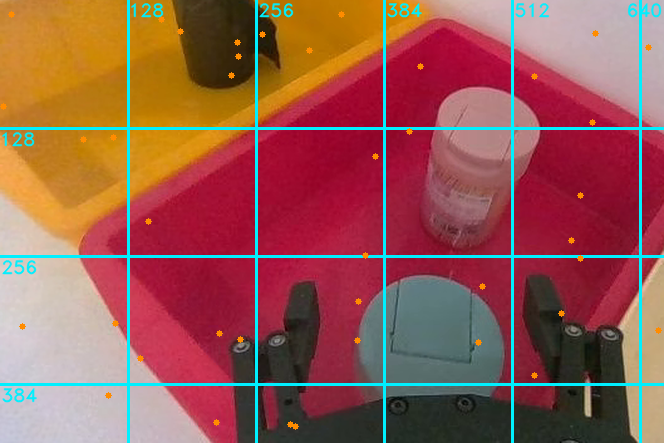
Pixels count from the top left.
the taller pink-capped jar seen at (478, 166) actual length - 0.09 metres
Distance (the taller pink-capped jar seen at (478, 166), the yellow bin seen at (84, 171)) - 0.24 metres
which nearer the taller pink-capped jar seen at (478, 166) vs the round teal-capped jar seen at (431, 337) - the round teal-capped jar
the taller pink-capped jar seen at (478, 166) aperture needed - 0.05 metres
